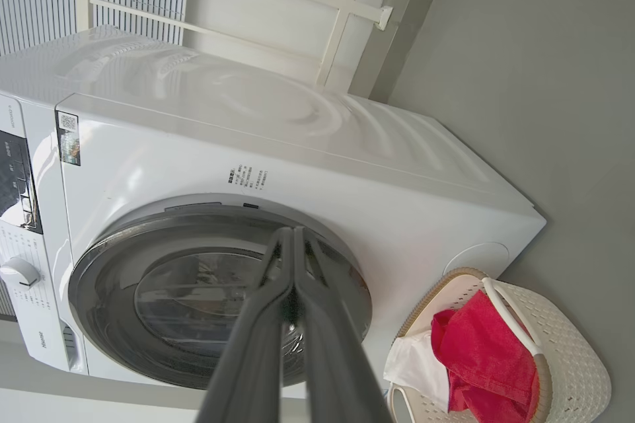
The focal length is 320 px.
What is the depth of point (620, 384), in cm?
37.4
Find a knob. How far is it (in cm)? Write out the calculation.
Location: (18, 271)
Opposite edges: (7, 262), (30, 285)
Span in pixels = sqrt((30 - 7)^2 + (285 - 262)^2) = 33 px
True span: about 5.0 cm
Distance from the camera = focal length * true span / span in pixels = 320 * 5.0 / 33 = 48.5 cm
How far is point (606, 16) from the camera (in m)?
0.471
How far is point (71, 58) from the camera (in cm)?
50.4
